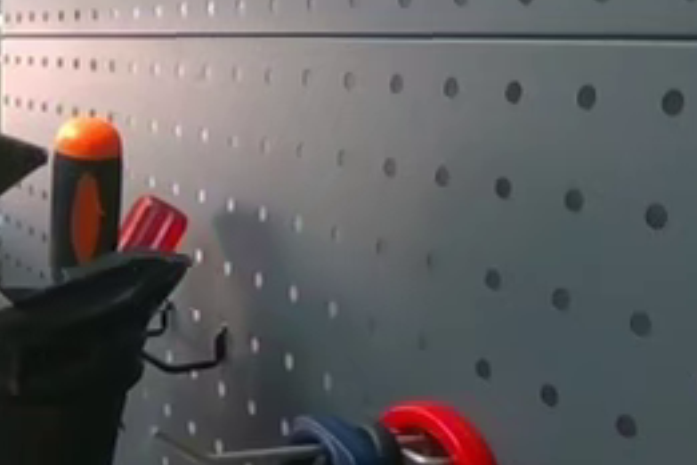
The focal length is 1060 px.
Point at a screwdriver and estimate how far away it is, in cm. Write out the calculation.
Location: (86, 142)
Edge pixels: (52, 199), (118, 199)
Span in pixels = 118 − 52 = 66 px
Real span ≈ 2.1 cm
Depth = focal length × real span / span in pixels = 1060 × 2.1 / 66 = 33.7 cm
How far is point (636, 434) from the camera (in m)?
0.23
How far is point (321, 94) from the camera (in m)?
0.34
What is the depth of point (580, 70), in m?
0.24
